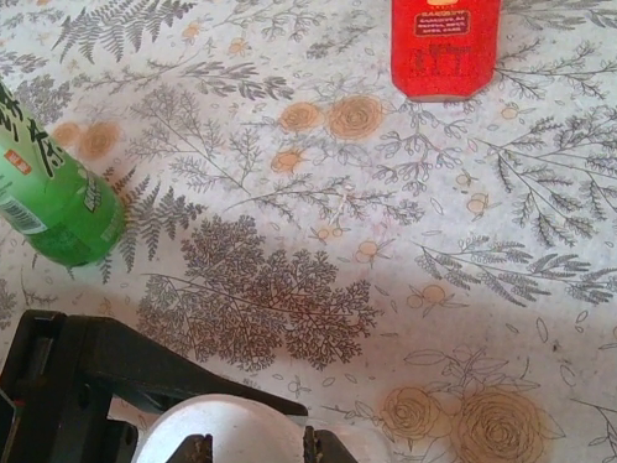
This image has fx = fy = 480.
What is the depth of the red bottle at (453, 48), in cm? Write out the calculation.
Physical span ≈ 6.0 cm
Opposite edges: (391, 48), (497, 48)
Apparent span = 497 − 391 = 106 px
Depth = focal length × physical span ÷ apparent span = 480 × 6.0 ÷ 106 = 27.2 cm
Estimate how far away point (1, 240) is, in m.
0.395
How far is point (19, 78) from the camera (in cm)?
48.3
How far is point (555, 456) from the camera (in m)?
0.218
